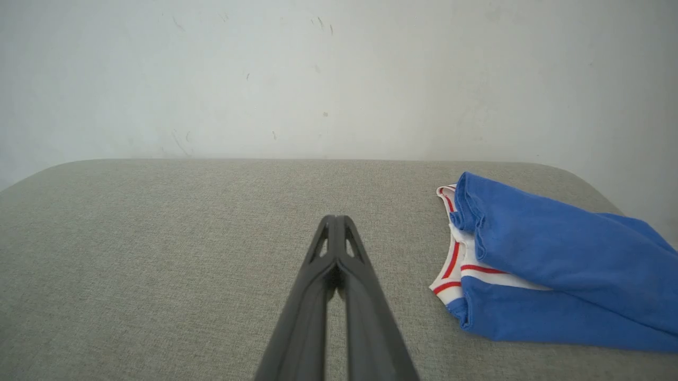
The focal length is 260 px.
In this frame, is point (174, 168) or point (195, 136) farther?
point (195, 136)

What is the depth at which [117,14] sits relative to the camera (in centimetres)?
49.4

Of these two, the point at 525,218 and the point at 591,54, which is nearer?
the point at 525,218

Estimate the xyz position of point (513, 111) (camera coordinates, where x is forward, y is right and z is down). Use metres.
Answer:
(0.480, 0.326, -0.145)

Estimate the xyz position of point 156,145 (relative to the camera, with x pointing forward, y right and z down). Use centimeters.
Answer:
(67.3, -47.3, -11.5)

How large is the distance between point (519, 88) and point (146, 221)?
0.618 m

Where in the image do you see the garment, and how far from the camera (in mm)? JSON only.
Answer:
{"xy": [550, 265], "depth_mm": 207}

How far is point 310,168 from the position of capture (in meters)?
0.430

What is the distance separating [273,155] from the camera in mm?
631

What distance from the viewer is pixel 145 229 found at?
311 millimetres

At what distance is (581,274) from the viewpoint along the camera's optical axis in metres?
0.200

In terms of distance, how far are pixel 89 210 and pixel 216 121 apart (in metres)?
0.315

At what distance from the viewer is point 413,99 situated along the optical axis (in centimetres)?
50.0

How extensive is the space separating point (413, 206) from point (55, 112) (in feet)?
3.117

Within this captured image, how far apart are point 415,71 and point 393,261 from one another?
0.366 m

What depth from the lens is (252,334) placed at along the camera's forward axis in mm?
204

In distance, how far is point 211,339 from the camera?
203 mm

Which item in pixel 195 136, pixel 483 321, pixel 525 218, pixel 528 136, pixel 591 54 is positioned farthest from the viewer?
pixel 195 136
